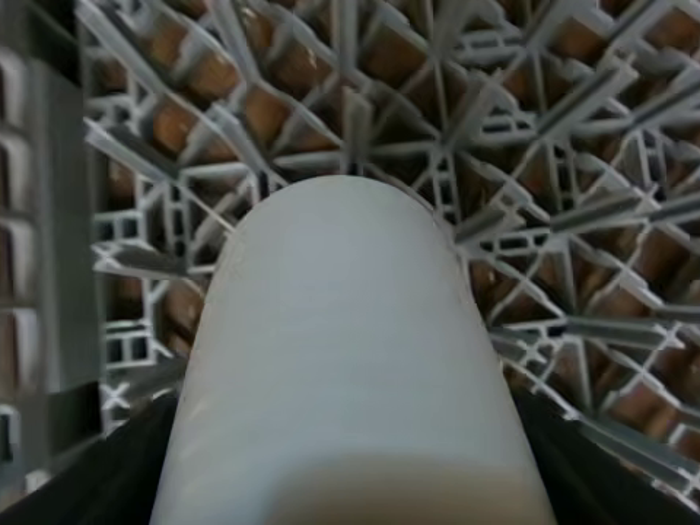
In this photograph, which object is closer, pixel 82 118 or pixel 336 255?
pixel 336 255

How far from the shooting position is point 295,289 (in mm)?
84

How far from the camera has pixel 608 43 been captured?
0.274 m

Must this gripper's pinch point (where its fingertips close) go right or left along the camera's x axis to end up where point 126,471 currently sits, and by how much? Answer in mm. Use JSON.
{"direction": "left", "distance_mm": 33}

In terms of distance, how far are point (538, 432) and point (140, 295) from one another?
0.241 meters

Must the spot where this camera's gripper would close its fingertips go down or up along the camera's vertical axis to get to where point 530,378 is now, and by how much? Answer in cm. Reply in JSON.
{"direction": "down", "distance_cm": 2.7}

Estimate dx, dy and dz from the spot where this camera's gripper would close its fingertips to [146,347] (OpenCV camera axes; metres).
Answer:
(-0.109, 0.013, 0.162)

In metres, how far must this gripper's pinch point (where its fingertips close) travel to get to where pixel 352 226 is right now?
0.042

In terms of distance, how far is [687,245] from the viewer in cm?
26.6

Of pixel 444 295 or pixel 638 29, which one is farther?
pixel 638 29

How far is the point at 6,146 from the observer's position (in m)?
0.209

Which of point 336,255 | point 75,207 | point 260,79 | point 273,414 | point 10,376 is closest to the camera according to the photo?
point 273,414

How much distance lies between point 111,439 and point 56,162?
20.6 cm

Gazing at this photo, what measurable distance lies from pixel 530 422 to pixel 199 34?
266 millimetres

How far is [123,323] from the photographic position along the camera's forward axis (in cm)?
25.6

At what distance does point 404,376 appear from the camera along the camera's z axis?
2.82 inches

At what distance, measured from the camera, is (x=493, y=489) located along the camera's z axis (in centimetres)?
6.3

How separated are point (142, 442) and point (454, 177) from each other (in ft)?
0.718

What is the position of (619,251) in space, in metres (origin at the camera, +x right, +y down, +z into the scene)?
(0.147, -0.006, 0.262)

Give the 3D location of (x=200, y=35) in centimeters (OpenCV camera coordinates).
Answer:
(-8.6, -13.0, 26.6)

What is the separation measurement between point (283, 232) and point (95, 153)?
222mm

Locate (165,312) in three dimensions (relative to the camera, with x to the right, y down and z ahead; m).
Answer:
(-0.107, 0.029, 0.271)

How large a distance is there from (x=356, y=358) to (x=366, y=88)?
226mm

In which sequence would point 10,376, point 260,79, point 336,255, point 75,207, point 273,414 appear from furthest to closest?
point 260,79 > point 75,207 > point 10,376 > point 336,255 > point 273,414

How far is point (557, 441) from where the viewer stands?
0.081 meters

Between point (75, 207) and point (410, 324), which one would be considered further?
point (75, 207)

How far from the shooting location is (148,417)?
0.085m
